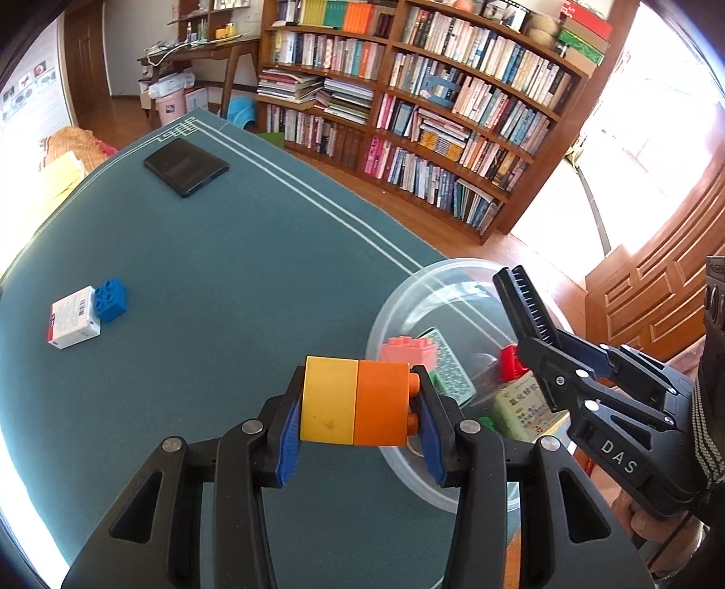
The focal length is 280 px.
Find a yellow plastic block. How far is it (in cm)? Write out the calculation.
Location: (331, 379)
Edges: (302, 398), (355, 402)
Size in the image = sqrt((355 - 302)**2 + (402 - 398)**2) = 53 px
Actual size ~ 1.9 cm
Distance = focal length * actual size / size in the image = 280 * 1.9 / 53 = 10.0 cm
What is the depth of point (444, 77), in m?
0.89
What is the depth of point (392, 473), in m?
0.18
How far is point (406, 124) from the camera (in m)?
1.18
